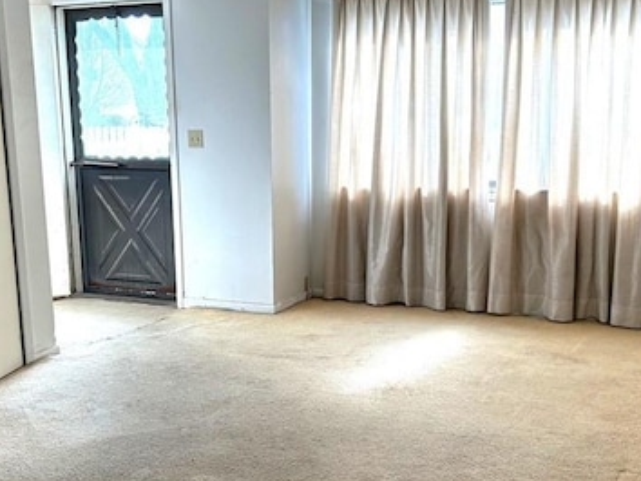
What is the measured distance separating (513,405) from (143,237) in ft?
10.9

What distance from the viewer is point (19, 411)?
3.60 meters

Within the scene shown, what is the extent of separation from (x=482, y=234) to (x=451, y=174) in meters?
0.44

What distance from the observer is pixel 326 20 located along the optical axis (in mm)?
5794

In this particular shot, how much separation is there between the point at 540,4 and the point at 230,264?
8.34 ft

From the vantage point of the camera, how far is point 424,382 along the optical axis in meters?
4.01

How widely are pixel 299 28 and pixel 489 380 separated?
2.87 m

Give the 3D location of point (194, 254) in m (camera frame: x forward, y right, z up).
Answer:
(5.74, -0.87, -0.10)

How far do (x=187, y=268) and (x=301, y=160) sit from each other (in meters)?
1.10

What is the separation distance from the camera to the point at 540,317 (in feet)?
17.5

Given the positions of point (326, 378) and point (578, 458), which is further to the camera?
point (326, 378)

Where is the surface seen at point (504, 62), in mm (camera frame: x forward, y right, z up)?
(5278, 1137, 1100)

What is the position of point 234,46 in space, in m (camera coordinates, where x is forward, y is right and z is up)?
(5.41, -0.55, 1.24)

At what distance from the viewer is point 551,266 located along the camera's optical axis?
5271mm

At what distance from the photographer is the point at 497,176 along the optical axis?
5375mm

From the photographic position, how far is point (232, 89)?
5444mm

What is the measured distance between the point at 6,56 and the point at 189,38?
167 cm

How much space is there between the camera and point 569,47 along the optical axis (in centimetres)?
513

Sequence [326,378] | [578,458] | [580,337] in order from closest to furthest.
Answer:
1. [578,458]
2. [326,378]
3. [580,337]

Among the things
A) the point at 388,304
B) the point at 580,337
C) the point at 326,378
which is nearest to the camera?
the point at 326,378

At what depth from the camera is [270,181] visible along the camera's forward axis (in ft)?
17.8

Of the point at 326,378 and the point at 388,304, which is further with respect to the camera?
the point at 388,304
